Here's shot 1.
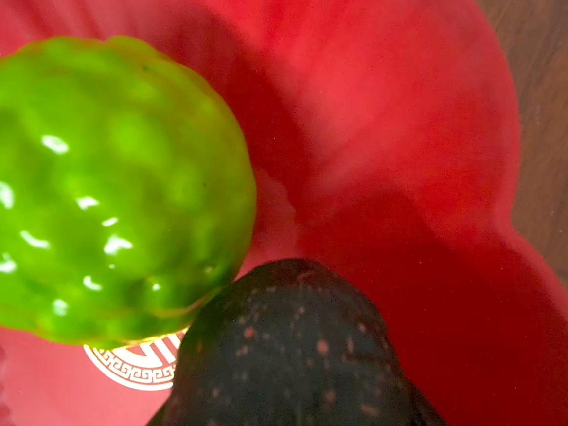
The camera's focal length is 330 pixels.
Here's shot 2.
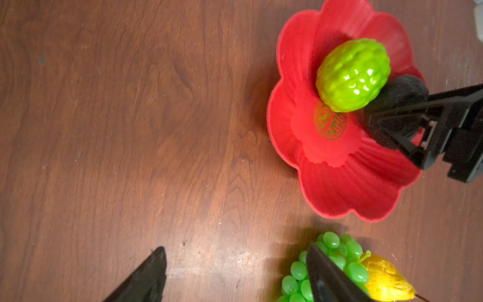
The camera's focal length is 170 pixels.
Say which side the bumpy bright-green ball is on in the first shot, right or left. Left.
